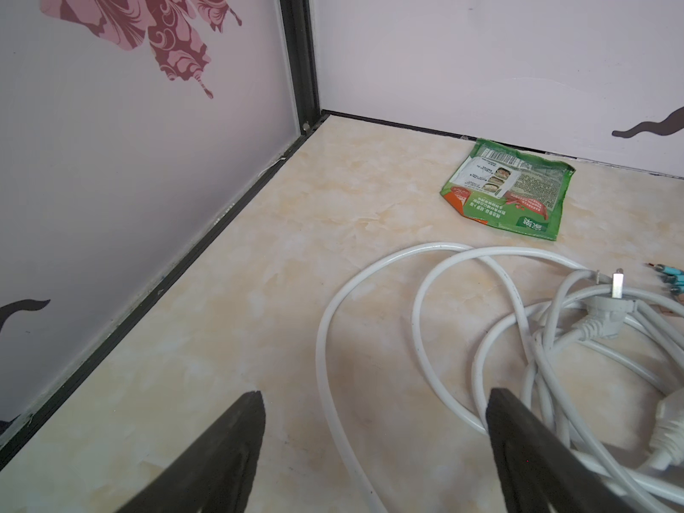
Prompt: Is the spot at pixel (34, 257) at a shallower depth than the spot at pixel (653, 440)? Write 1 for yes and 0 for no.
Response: 0

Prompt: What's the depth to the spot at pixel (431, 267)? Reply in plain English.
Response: Seen from the camera, the spot at pixel (431, 267) lies at a depth of 252 millimeters.

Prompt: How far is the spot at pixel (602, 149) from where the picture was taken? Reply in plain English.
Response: As far as I can tell, the spot at pixel (602, 149) is 367 millimeters from the camera.

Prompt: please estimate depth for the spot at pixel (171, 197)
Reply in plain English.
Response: The depth of the spot at pixel (171, 197) is 324 millimeters.

